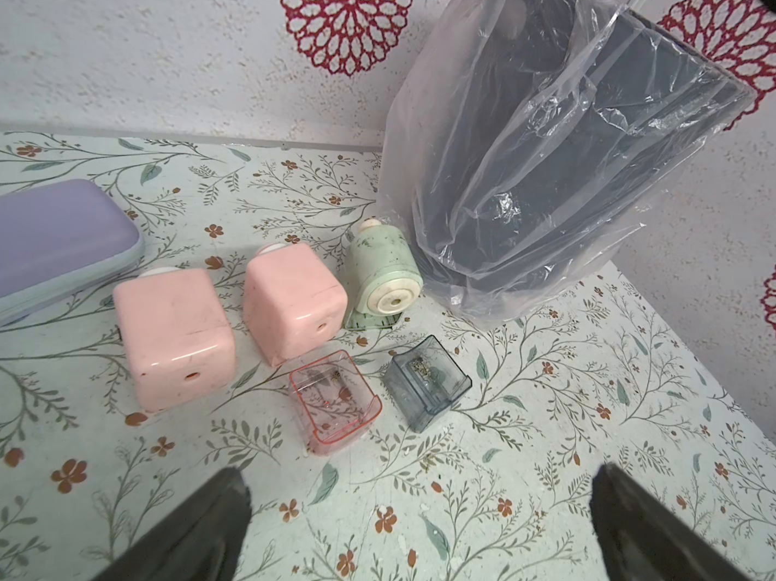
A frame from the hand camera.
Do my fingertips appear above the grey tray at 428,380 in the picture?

no

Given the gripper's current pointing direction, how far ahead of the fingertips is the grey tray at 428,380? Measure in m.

approx. 0.189 meters

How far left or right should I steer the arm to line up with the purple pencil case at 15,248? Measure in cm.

27.1 centimeters left

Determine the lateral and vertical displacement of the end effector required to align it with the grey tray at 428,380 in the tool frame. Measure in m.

0.001 meters left / 0.136 meters down

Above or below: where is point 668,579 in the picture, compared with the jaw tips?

below

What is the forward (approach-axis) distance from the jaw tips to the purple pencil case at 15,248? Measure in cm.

approx. 16.0 centimeters

